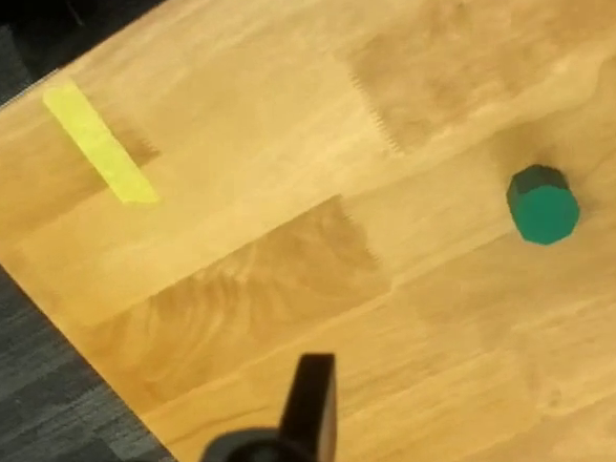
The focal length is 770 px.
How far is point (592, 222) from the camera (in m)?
0.497
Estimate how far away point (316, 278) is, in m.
0.523
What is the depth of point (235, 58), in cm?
45.6
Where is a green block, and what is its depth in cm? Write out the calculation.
Location: (545, 213)
Endpoints: (525, 168), (559, 240)
Size in pixels = √((559 − 525)² + (240 − 168)²) = 80 px
Real size ≈ 5.0 cm
Depth = focal length × real size ÷ size in pixels = 770 × 5.0 ÷ 80 = 48.1 cm
